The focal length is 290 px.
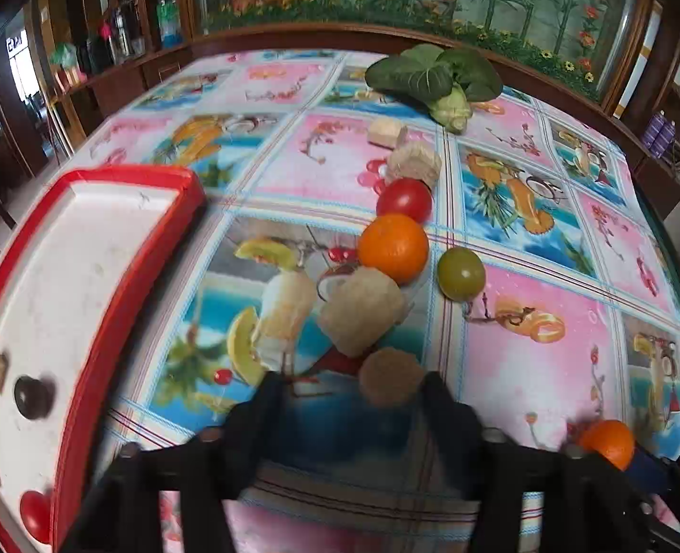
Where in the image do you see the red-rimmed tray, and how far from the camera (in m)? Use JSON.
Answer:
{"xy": [117, 306], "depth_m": 0.105}

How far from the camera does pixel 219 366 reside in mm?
122

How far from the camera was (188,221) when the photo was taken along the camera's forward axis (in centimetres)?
15.4

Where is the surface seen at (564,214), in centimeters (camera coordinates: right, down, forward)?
(19.5, -5.9, 19.7)

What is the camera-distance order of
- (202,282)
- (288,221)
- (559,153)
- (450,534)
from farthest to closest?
1. (559,153)
2. (288,221)
3. (202,282)
4. (450,534)

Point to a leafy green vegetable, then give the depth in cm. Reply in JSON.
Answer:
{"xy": [431, 75], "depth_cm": 22.4}

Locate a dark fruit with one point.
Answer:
(31,397)

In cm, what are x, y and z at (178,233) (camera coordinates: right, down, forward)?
(-9.0, -2.6, 14.5)

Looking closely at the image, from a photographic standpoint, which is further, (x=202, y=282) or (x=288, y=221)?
(x=288, y=221)

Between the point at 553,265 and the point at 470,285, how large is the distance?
93 millimetres

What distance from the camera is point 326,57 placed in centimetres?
33.2

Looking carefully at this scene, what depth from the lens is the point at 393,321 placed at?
0.390 ft

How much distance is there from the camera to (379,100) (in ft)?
0.924

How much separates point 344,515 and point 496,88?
36.9 centimetres

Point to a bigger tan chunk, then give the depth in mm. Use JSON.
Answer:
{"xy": [362, 311], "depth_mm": 114}

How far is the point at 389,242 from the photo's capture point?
127mm

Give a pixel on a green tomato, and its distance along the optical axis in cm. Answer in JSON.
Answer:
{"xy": [460, 273], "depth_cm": 12.9}

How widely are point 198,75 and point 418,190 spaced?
0.431 metres

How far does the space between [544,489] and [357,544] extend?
0.259ft

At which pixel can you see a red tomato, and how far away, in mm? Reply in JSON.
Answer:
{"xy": [405, 199], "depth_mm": 147}

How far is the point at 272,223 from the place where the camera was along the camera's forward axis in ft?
0.556

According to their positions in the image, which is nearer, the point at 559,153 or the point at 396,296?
the point at 396,296

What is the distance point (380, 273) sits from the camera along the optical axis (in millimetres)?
120
